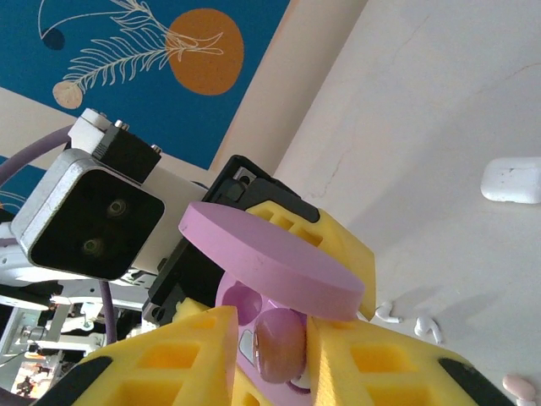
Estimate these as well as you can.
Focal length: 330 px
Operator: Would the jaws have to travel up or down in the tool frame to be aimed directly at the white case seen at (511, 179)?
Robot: down
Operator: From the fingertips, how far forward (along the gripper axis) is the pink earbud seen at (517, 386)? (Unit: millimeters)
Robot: 109 millimeters
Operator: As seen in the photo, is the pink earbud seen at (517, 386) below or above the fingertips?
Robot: below
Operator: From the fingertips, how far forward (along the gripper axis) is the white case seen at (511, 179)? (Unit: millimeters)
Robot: 223 millimeters
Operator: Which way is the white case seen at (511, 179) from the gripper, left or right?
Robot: right
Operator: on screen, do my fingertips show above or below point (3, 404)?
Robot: above
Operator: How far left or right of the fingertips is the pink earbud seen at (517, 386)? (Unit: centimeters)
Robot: right: 20.3 centimeters
